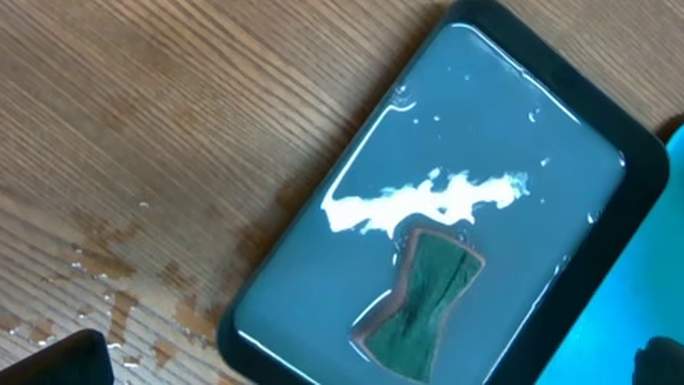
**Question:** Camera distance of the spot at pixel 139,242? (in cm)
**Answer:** 34.3

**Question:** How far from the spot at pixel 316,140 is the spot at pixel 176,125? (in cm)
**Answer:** 8.8

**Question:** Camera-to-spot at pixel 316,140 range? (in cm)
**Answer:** 35.4

